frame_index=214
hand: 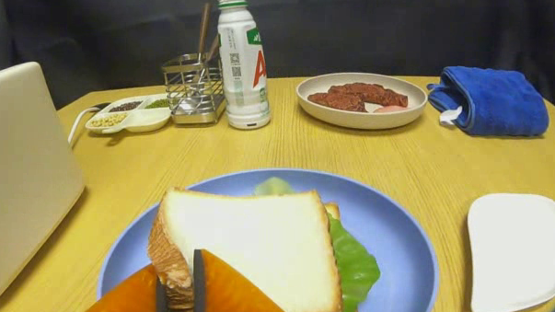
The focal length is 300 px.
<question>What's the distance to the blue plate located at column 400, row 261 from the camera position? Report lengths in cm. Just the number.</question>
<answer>18</answer>
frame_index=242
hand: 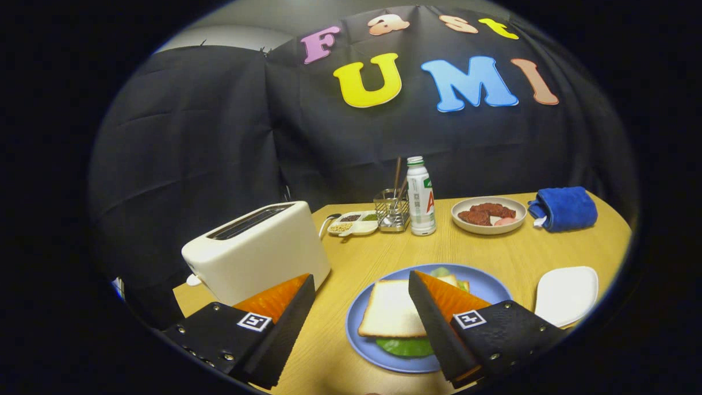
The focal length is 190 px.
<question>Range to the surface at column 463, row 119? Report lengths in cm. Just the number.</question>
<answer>56</answer>
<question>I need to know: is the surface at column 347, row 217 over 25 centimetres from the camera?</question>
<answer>Yep</answer>
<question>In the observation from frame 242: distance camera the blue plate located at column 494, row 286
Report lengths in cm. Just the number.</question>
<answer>17</answer>
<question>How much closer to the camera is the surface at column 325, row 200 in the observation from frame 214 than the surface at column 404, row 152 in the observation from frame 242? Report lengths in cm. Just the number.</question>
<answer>45</answer>
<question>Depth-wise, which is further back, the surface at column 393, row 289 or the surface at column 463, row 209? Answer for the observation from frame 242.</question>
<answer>surface at column 463, row 209</answer>
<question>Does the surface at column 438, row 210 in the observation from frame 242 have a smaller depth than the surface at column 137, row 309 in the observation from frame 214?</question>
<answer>Nope</answer>
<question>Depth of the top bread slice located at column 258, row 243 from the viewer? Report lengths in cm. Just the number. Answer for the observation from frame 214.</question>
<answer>15</answer>
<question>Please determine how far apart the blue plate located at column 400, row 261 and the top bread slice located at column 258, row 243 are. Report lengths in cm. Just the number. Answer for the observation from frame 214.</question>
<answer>11</answer>
